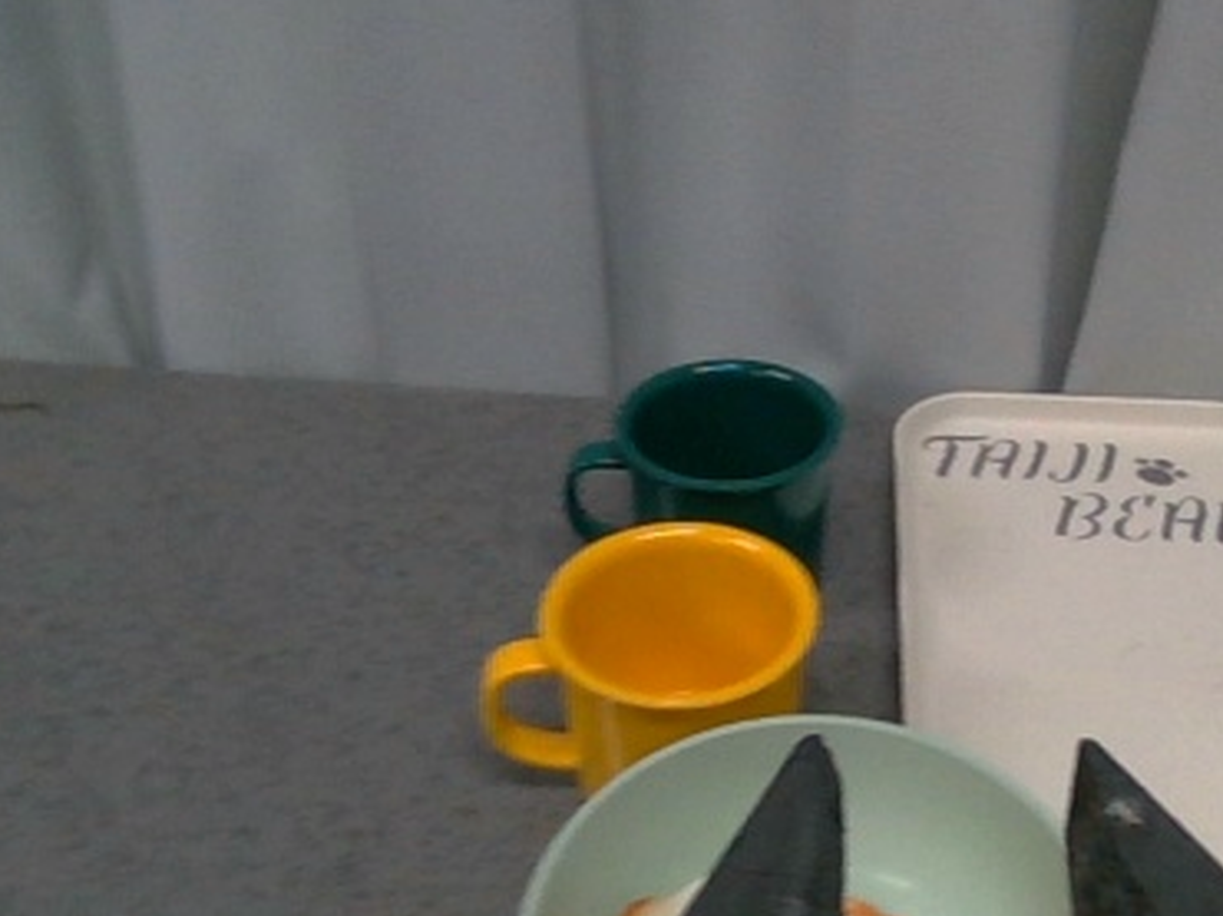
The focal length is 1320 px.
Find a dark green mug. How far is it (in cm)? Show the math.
Pixel: (728, 438)
Edge pixels: (604, 440), (827, 471)
Size in the image = sqrt((827 - 604)^2 + (471 - 440)^2) = 225 px
True size: about 7.4 cm
Distance = focal length * true size / size in the image = 1320 * 7.4 / 225 = 43.4 cm
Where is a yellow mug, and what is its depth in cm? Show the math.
Pixel: (675, 623)
Edge pixels: (481, 710), (810, 580)
Size in the image = sqrt((810 - 481)^2 + (710 - 580)^2) = 354 px
True size: about 9.9 cm
Distance = focal length * true size / size in the image = 1320 * 9.9 / 354 = 36.9 cm
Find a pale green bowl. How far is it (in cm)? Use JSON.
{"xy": [956, 851], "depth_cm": 33.5}
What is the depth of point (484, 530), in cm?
50.6
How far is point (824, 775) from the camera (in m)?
0.09
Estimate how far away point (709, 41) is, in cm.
49.3
